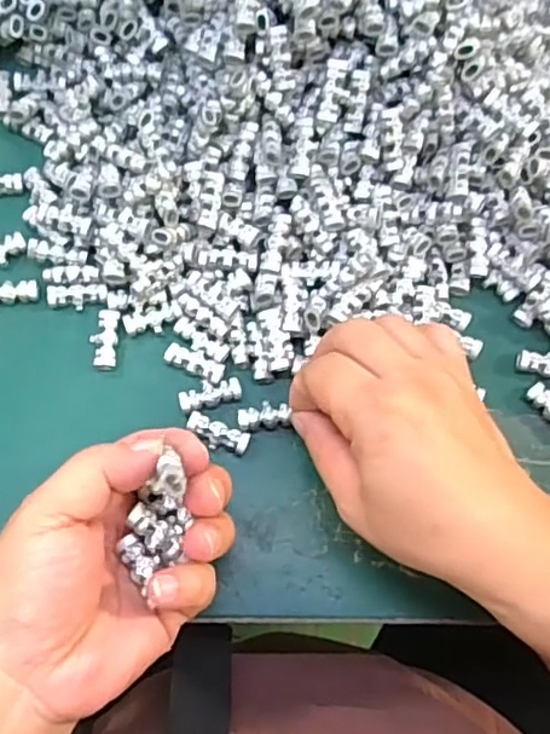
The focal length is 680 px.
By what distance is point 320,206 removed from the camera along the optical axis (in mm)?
347

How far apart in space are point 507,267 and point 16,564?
0.27 meters

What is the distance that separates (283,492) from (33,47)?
0.29 metres

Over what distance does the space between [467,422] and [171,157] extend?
0.20 m

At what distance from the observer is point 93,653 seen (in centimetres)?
23.4

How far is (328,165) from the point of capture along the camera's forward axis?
359 mm

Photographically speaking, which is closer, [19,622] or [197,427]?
[19,622]

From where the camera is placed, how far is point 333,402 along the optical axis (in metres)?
0.27

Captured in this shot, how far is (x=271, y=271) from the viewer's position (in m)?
0.34

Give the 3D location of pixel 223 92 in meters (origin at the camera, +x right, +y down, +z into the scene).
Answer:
(-0.027, -0.141, 0.350)

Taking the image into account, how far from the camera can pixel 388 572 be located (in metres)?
0.31

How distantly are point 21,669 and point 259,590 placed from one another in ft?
0.36

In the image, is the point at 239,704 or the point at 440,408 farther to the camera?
the point at 239,704

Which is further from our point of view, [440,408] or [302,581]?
[302,581]

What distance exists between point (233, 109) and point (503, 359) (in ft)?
0.62

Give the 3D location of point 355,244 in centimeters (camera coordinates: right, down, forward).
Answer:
(4.1, -6.1, 34.6)

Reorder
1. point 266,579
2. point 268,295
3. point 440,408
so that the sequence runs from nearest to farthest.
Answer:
point 440,408 < point 266,579 < point 268,295

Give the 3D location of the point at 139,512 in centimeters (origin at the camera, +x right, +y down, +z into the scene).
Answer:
(-5.3, 5.7, 26.3)

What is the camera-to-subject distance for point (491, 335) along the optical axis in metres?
0.36

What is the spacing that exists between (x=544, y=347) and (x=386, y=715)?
0.644 ft

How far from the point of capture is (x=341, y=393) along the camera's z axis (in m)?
0.27

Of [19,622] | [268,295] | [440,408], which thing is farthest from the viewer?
[268,295]

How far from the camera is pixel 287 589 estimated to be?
0.991ft
